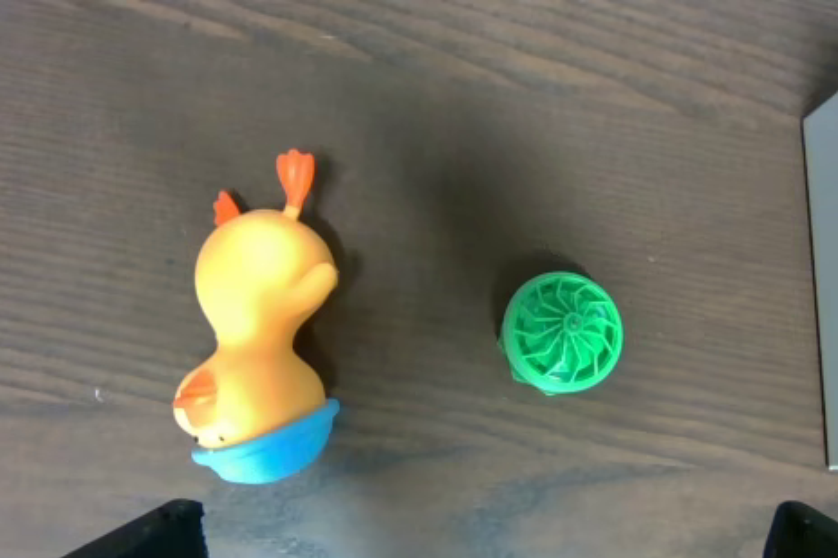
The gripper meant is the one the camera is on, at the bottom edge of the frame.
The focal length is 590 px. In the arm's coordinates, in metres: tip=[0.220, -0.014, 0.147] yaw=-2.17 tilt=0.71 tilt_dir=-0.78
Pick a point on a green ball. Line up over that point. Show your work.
Green ball: pixel (564, 336)
Going straight down, the gripper lands at: (416, 492)
Offset right in the picture: about 0.056 m
Offset up in the picture: about 0.064 m
Picture right, in the arm's axes = (cos(yaw), sin(yaw)) = (cos(-2.17), sin(-2.17)) = (-0.564, -0.826)
Picture up, in the arm's axes = (-sin(yaw), cos(yaw)) = (0.826, -0.564)
Move = offset right * picture right + offset up * picture up = 0.056 * (-0.564, -0.826) + 0.064 * (0.826, -0.564) = (0.021, -0.082) m
New position = tip + move = (0.220, -0.014) + (0.021, -0.082) = (0.241, -0.096) m
Length of the move = sqrt(0.021^2 + (-0.082)^2) = 0.085 m
Lined up before moving (within 0.02 m)? 0.085 >= 0.02, so no
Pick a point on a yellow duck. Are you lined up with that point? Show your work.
Yellow duck: pixel (266, 271)
Going straight down, the gripper lands at: (416, 492)
Offset right in the picture: about -0.061 m
Offset up in the picture: about 0.080 m
Picture right, in the arm's axes = (cos(yaw), sin(yaw)) = (cos(-2.17), sin(-2.17)) = (-0.564, -0.826)
Picture up, in the arm's axes = (-sin(yaw), cos(yaw)) = (0.826, -0.564)
Move = offset right * picture right + offset up * picture up = -0.061 * (-0.564, -0.826) + 0.080 * (0.826, -0.564) = (0.100, 0.005) m
New position = tip + move = (0.220, -0.014) + (0.100, 0.005) = (0.320, -0.009) m
Length of the move = sqrt(0.100^2 + 0.005^2) = 0.100 m
Lined up (within 0.02 m)? 0.100 >= 0.02, so no
